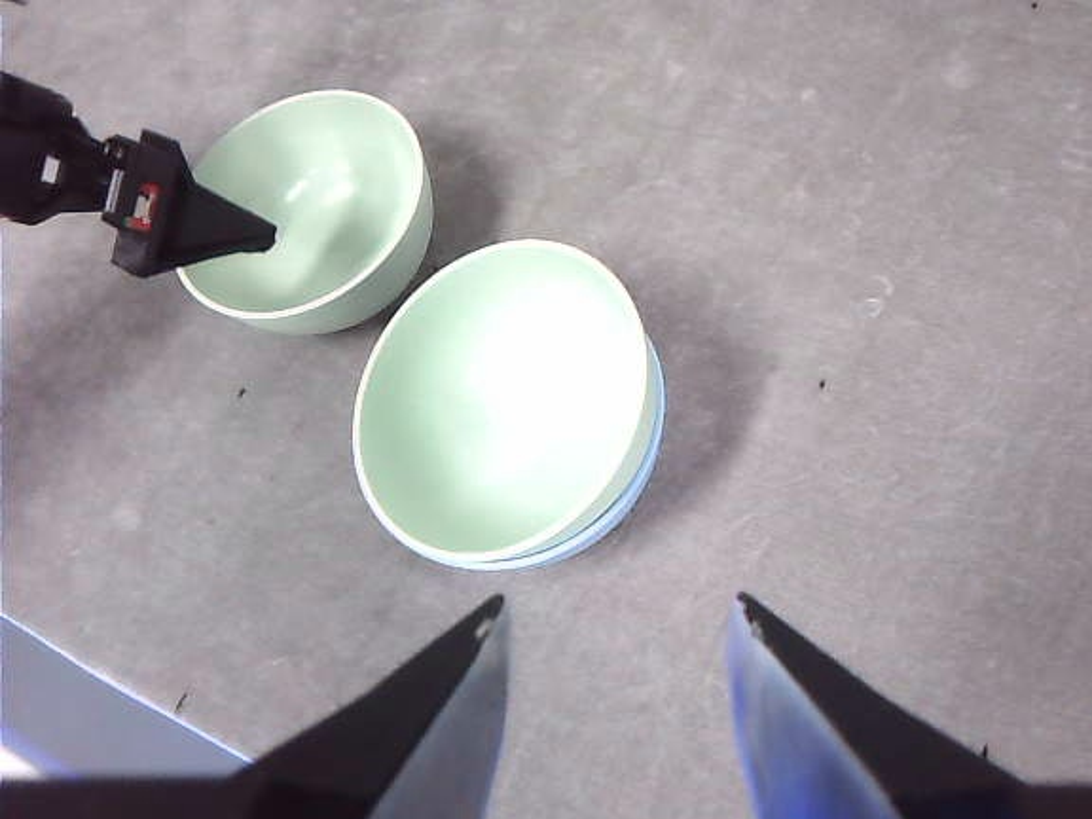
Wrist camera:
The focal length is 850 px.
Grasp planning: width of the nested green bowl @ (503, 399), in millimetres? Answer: 132 mm
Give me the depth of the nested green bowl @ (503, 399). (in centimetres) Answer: 40.9 cm
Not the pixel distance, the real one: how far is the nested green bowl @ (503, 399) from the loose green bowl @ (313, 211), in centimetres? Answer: 17.4 cm
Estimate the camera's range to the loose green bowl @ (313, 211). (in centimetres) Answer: 48.0 cm
